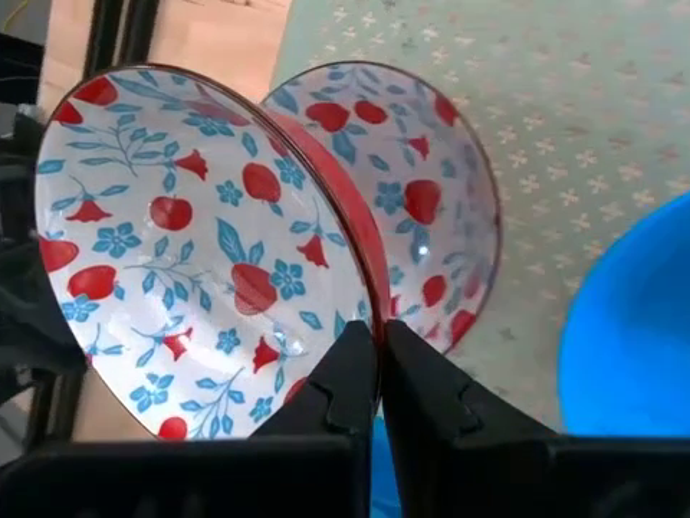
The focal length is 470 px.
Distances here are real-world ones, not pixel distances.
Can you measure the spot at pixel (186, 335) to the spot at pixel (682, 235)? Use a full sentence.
The spot at pixel (186, 335) and the spot at pixel (682, 235) sit about 16.4 cm from each other.
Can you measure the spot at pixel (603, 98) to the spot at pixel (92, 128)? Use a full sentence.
The spot at pixel (603, 98) and the spot at pixel (92, 128) sit about 18.1 cm from each other.
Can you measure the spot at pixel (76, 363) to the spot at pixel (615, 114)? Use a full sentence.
The spot at pixel (76, 363) and the spot at pixel (615, 114) sit about 34.4 cm from each other.
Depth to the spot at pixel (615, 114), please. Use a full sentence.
The camera is separated from the spot at pixel (615, 114) by 17.7 cm.
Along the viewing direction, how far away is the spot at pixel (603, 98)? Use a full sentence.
The distance from the camera to the spot at pixel (603, 98) is 17.8 cm.
